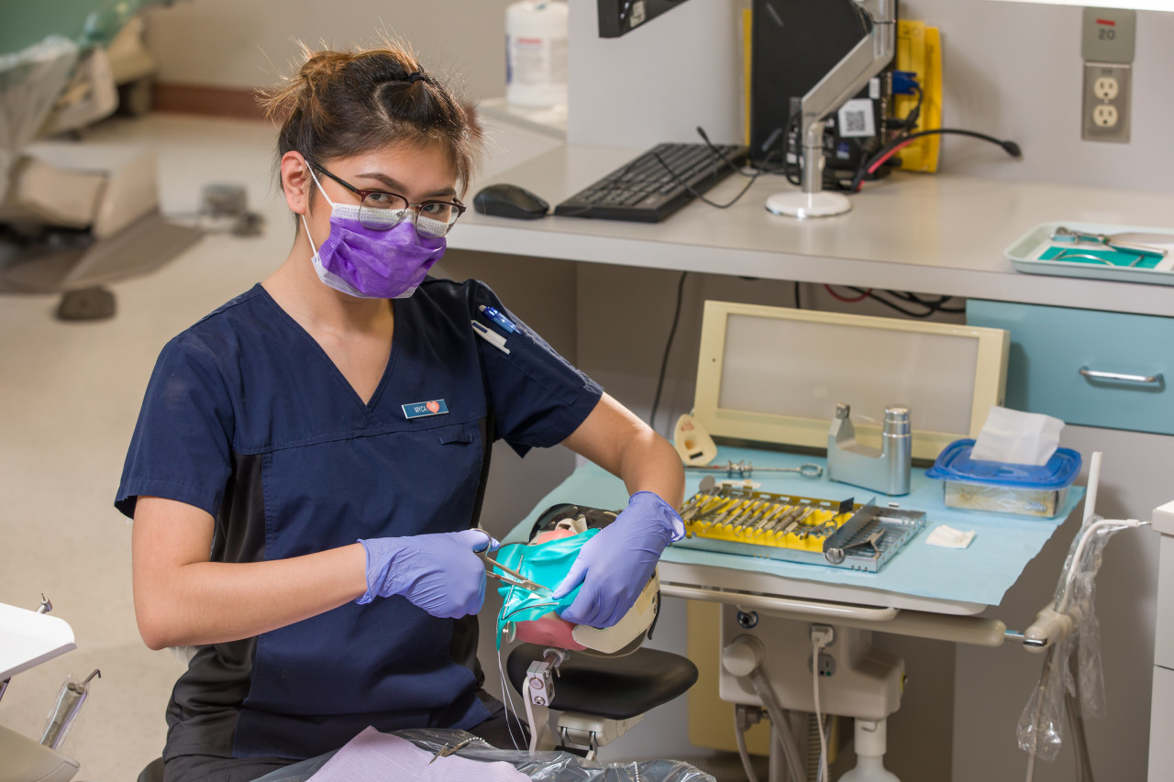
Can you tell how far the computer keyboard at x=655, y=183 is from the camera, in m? 2.678m
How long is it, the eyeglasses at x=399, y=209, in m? 0.154m
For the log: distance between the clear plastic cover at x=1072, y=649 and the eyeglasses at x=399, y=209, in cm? 90.9cm
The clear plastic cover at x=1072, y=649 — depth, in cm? 227.2cm
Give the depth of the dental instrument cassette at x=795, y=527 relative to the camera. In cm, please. 223.9cm
